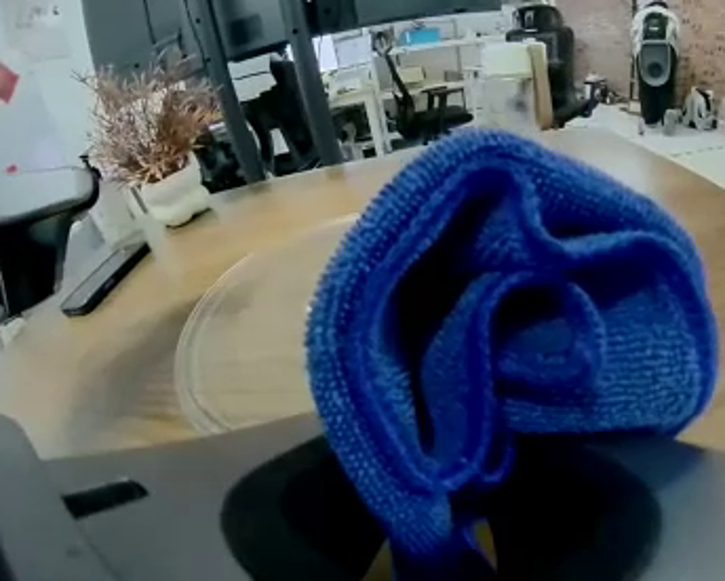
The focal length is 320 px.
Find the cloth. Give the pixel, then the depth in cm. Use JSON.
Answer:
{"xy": [502, 321], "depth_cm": 7.1}

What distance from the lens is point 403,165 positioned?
472 mm

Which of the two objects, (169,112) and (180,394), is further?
(169,112)

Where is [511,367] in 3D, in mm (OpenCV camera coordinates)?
(34, 19, 70)

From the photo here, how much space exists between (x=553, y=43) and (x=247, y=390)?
233.5 centimetres

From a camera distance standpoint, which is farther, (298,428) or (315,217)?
(315,217)

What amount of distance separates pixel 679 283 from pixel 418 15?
0.762 m

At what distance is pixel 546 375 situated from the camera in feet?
0.217

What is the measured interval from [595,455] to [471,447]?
0.096ft

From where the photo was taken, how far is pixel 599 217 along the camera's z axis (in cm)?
5.7

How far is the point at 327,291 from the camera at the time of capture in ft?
0.220

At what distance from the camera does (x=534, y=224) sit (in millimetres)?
59

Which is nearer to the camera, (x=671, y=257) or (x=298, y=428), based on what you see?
(x=671, y=257)

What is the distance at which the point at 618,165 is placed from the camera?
0.956ft

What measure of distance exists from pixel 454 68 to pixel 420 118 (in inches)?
45.27

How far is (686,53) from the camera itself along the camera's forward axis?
5.175 ft

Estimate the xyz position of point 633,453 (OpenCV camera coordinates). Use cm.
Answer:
(5.8, 4.1, 5.3)

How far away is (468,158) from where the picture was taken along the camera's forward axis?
6.0 centimetres
